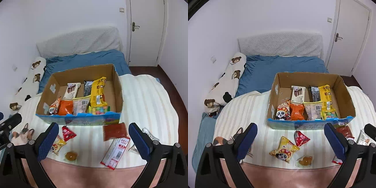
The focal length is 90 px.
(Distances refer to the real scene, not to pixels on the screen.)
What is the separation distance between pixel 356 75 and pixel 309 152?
7.765 ft

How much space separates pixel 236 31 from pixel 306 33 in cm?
125.4

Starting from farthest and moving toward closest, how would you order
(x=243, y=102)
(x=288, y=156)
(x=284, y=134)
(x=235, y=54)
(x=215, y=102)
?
(x=235, y=54), (x=215, y=102), (x=243, y=102), (x=284, y=134), (x=288, y=156)

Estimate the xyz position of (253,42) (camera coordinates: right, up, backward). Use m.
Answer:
(-0.540, 0.938, -1.349)

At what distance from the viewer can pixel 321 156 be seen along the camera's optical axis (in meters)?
0.254

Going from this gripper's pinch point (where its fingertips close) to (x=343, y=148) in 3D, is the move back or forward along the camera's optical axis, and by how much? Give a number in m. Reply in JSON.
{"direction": "back", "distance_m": 0.076}

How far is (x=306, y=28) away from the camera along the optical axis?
3.855 ft

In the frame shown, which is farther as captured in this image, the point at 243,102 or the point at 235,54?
the point at 235,54

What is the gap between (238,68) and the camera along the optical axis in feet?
3.657

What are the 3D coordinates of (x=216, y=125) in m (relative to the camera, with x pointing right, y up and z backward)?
(-0.378, -0.169, -0.380)

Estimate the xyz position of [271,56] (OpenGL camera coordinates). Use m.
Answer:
(-0.196, 0.658, -1.462)

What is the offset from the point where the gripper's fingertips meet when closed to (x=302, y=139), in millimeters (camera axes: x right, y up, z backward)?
(68, -140, -179)

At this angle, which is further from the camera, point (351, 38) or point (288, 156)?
point (351, 38)

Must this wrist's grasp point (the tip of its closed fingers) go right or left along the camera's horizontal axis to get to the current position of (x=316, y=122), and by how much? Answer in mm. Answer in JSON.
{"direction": "right", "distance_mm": 100}

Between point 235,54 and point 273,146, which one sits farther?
point 235,54

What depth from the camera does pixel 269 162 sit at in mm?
262

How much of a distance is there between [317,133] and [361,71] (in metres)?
2.167

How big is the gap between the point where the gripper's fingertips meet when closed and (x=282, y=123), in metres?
0.172

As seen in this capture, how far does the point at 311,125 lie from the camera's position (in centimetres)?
28.2

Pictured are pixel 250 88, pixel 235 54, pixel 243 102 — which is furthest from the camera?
pixel 235 54

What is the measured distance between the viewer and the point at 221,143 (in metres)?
0.303

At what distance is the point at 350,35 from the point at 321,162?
6.786 ft

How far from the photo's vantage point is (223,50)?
3.191 feet

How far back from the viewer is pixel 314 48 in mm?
1385

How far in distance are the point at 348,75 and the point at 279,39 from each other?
1.903m

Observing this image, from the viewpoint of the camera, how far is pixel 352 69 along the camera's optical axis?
167.8 centimetres

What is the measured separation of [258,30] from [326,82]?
58.02 inches
